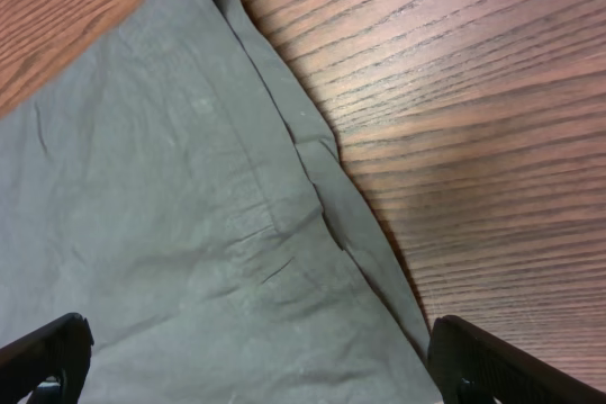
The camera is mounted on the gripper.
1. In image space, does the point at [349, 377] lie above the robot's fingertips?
no
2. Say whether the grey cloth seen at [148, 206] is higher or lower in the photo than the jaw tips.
higher
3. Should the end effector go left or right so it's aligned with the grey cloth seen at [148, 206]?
left
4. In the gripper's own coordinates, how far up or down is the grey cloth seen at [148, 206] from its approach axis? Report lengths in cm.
4.5 down
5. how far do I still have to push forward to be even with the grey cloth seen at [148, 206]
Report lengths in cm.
17.0
